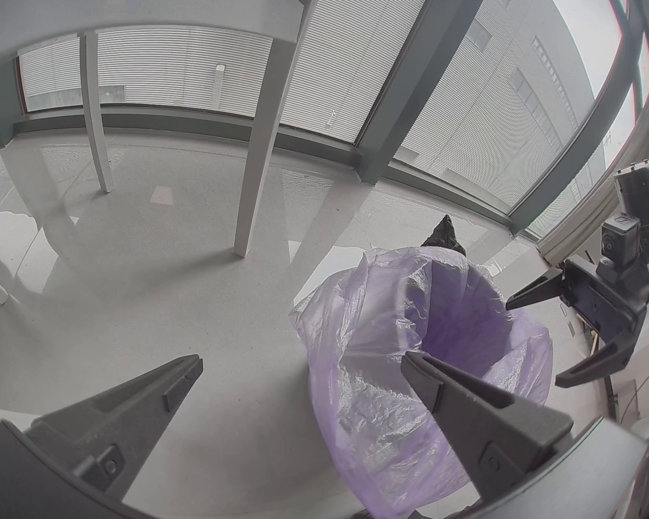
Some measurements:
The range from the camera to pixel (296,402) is 30cm.
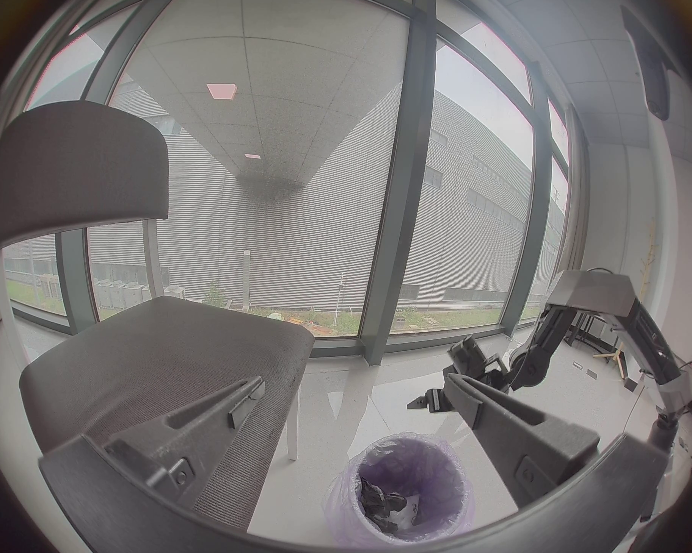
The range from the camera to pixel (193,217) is 63cm.
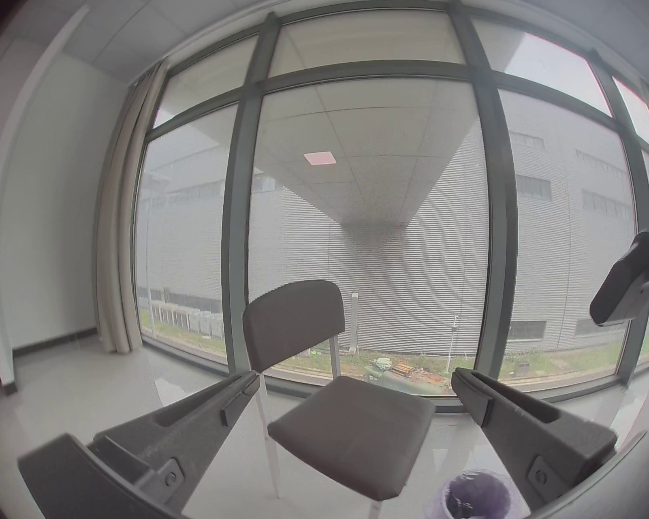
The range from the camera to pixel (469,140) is 87cm.
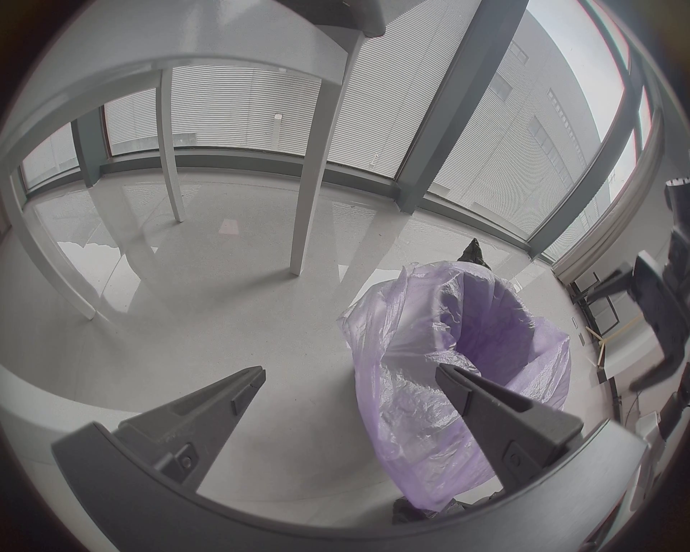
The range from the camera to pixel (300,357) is 31cm.
